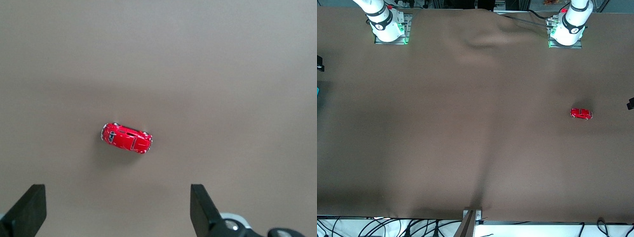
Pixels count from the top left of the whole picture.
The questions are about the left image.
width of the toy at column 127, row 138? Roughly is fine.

0.05 metres.

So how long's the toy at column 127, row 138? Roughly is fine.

0.11 metres.

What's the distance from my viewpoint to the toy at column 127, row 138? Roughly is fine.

0.52 metres.

